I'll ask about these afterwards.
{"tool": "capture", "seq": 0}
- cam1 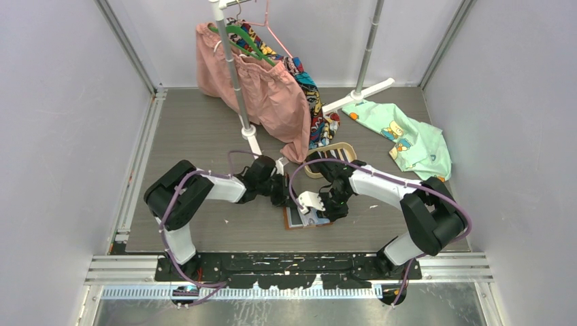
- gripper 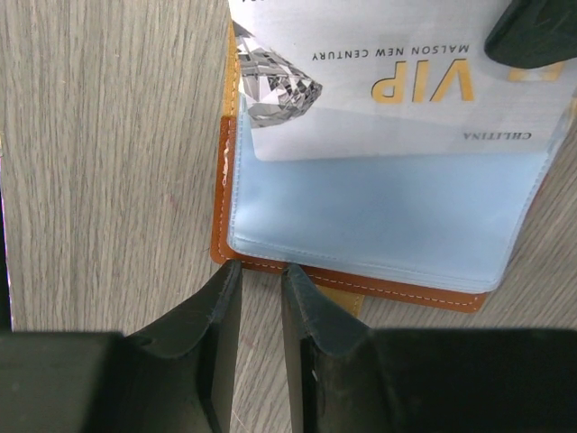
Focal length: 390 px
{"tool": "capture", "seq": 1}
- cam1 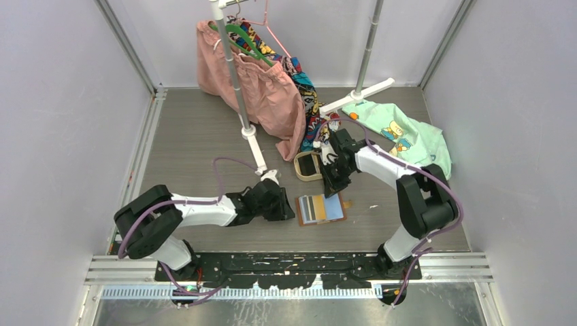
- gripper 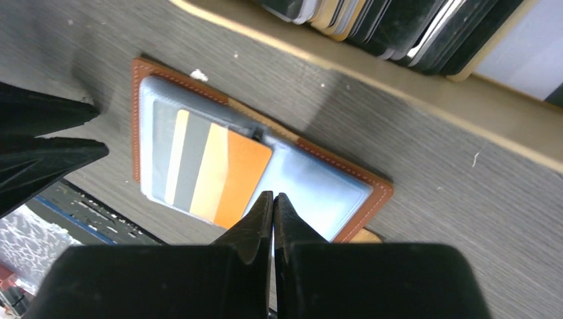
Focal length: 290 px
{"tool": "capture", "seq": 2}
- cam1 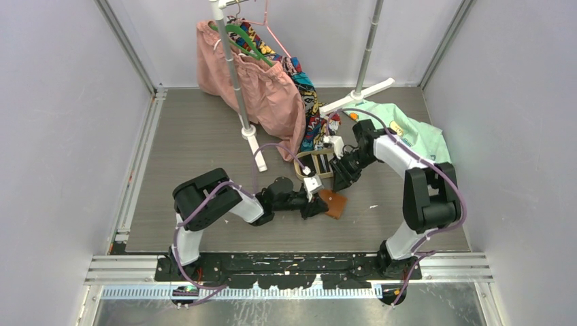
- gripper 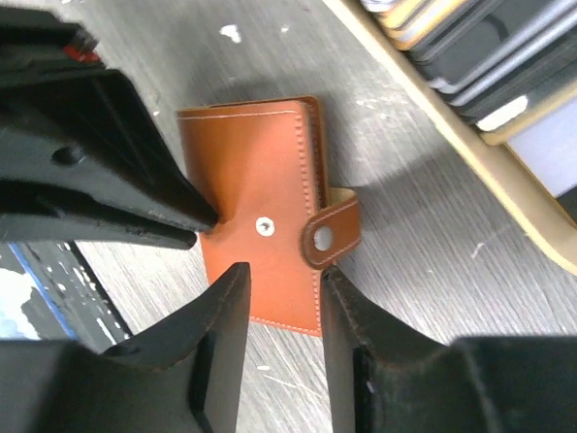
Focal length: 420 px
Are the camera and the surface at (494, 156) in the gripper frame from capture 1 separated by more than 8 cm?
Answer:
Yep
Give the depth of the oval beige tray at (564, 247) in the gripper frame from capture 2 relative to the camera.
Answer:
12.3 cm
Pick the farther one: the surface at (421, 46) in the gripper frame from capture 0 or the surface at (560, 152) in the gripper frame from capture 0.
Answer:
The surface at (560, 152) in the gripper frame from capture 0
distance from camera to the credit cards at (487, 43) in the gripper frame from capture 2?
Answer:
12.5 cm
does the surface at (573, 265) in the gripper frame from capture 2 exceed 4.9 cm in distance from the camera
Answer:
Yep
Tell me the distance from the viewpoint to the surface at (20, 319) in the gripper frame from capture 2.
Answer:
36.3 cm
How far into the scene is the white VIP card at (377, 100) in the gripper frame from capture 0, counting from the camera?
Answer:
11.2 cm
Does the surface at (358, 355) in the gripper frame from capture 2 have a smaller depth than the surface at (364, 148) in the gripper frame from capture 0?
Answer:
Yep
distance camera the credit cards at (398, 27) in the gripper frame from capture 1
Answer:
8.8 cm
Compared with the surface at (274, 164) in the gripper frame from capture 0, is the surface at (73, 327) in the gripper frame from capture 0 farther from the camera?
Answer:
Yep
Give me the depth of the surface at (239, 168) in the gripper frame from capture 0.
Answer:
12.7 cm
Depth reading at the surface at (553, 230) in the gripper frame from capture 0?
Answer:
13.8 cm
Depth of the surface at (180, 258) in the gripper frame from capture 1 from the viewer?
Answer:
3.3 cm
